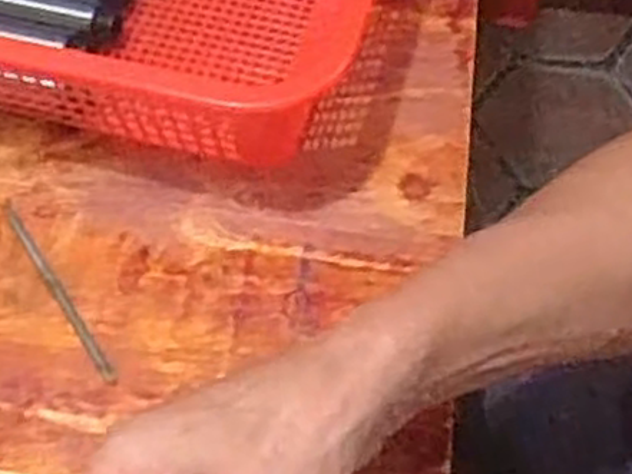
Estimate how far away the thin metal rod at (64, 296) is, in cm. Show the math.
Opposite edges: (6, 207), (113, 383)
Actual size ≈ 10.1 cm
Size in pixels = sqrt((113 - 6)^2 + (383 - 207)^2) = 206 px
Focal length ≈ 1030 px
Depth = focal length * actual size / size in pixels = 1030 * 10.1 / 206 = 50.5 cm
